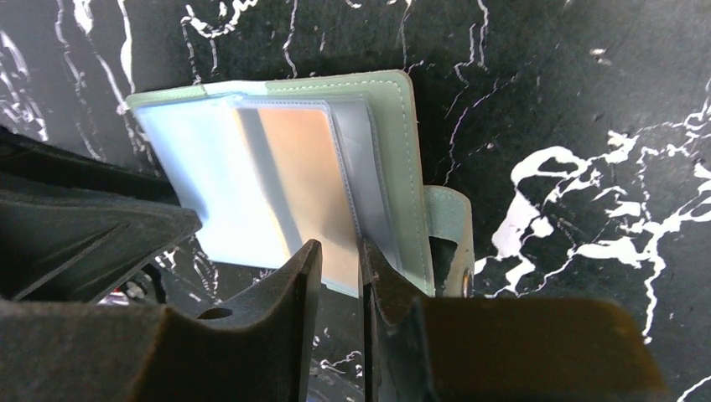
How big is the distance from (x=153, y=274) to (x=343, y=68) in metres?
0.27

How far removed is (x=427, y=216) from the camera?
149mm

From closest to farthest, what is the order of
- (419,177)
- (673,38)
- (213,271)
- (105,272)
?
(673,38), (419,177), (105,272), (213,271)

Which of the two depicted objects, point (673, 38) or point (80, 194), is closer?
point (673, 38)

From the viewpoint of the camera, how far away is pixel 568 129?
0.11 meters

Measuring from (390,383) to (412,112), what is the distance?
89 mm

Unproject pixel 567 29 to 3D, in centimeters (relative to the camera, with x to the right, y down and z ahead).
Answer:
(5.6, -4.7, 9.6)

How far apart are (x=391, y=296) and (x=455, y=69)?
2.91 inches

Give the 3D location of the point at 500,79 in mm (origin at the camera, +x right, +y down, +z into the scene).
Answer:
(44, -38, 109)

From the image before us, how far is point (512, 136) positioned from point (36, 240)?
18.5 centimetres

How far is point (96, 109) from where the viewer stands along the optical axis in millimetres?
212

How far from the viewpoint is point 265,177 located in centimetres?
17.1

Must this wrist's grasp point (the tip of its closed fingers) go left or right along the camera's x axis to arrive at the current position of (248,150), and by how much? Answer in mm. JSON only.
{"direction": "left", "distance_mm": 41}

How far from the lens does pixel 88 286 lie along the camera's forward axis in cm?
16.5

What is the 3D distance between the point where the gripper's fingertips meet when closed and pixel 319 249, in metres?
0.007

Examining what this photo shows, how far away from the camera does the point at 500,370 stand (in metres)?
0.03

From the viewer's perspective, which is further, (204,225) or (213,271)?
(213,271)

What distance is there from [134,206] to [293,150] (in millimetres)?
79

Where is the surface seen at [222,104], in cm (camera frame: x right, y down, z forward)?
(-5.9, -4.4, 15.9)

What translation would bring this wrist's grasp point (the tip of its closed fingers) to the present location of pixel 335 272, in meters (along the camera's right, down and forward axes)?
(-0.002, 0.017, 0.036)

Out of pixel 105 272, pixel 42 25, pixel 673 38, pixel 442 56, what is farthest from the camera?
pixel 42 25

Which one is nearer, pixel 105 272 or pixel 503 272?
pixel 503 272

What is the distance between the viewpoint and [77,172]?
17.5 cm

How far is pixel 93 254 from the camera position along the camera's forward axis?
0.16m

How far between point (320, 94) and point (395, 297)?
0.282 ft

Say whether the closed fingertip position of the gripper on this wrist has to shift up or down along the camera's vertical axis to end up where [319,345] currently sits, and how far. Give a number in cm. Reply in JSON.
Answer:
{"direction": "down", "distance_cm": 7.8}

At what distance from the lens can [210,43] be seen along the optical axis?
15.0 centimetres
